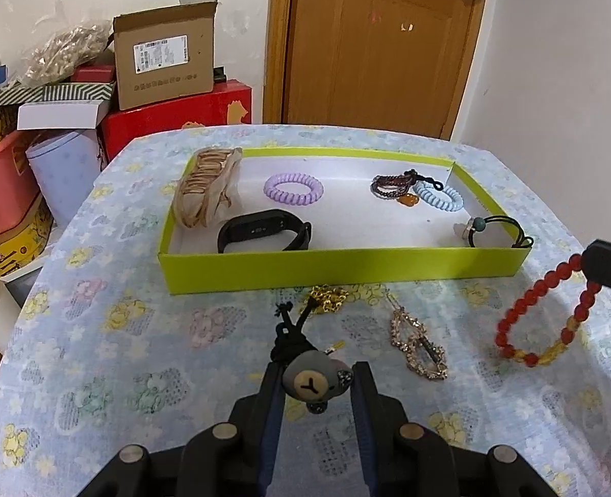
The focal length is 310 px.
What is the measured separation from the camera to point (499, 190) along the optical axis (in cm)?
36.0

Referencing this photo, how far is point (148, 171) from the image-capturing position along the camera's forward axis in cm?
31.9

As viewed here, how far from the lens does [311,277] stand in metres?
0.195

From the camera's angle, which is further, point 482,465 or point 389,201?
point 389,201

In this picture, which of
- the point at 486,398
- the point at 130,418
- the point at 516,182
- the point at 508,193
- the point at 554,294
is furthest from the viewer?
the point at 516,182

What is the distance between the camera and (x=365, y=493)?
10.7 cm

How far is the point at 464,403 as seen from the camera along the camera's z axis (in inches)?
5.61

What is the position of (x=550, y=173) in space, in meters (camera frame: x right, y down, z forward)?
(0.972, -0.341, 0.953)

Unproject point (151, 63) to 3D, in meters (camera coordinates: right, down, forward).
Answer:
(-0.363, -0.453, 0.588)

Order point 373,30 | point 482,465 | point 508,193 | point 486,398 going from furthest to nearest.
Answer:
point 373,30, point 508,193, point 486,398, point 482,465

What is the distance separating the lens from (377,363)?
6.35 inches

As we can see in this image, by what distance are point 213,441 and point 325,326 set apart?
0.118 meters

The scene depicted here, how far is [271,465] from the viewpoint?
7.0 centimetres

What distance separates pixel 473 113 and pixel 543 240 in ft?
4.204

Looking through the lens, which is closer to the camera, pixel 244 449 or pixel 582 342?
pixel 244 449

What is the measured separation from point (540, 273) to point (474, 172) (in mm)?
199

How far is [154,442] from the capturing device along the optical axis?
0.117m

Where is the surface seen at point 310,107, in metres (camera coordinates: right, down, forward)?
(0.015, -0.478, 0.984)

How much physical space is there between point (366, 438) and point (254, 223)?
0.173 metres

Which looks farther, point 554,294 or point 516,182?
point 516,182

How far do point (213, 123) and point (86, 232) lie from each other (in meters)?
0.614

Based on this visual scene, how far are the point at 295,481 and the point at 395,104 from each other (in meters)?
1.257

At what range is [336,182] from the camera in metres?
0.307
